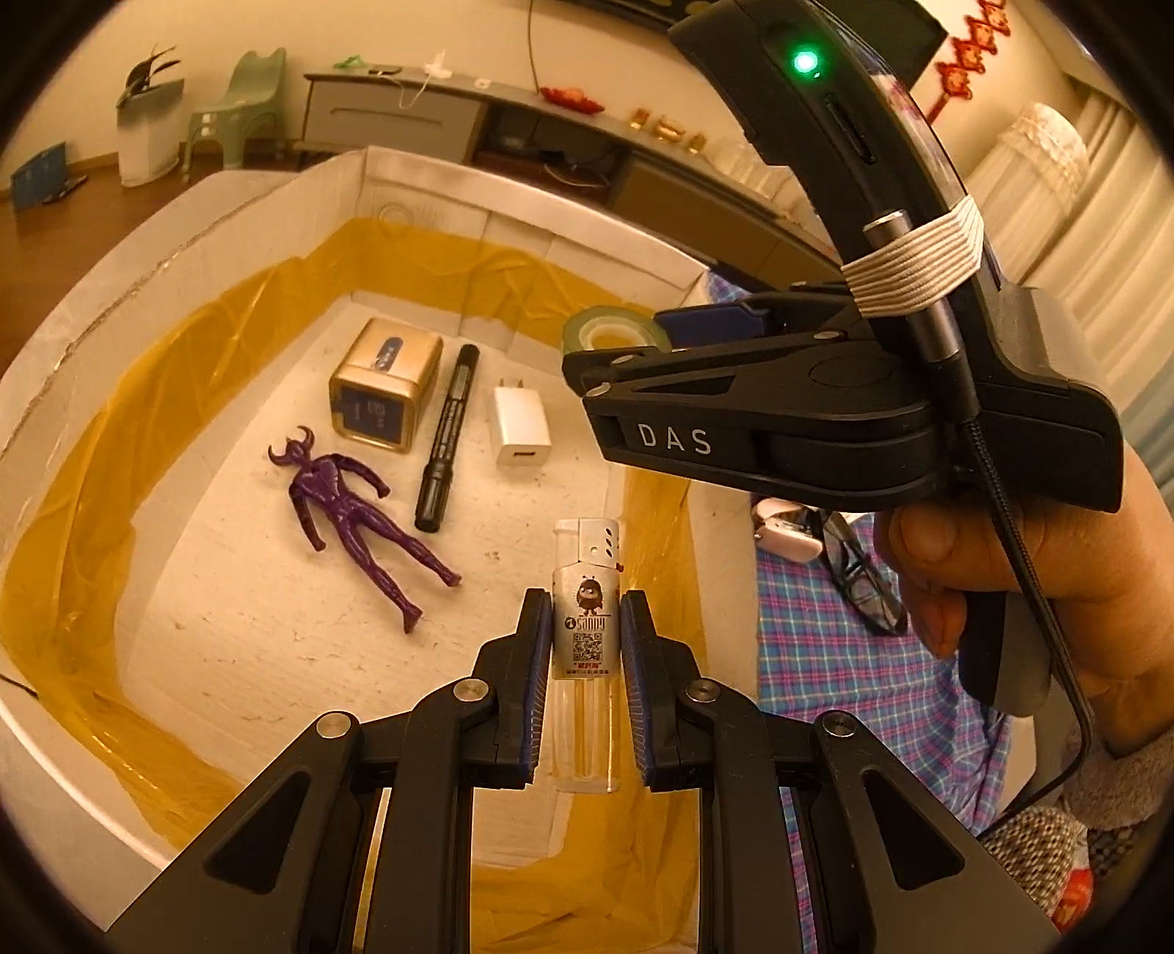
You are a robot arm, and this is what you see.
Operator: Does the width of the white charger fall short of 16 millimetres?
Robot: Nope.
Operator: As the camera sees it, how much left or right, up or down, and forward or back does the white charger at pixel (519, 426) need to travel to get to the tape roll at pixel (615, 335)?
Robot: 48 millimetres right, 33 millimetres up, 57 millimetres back.
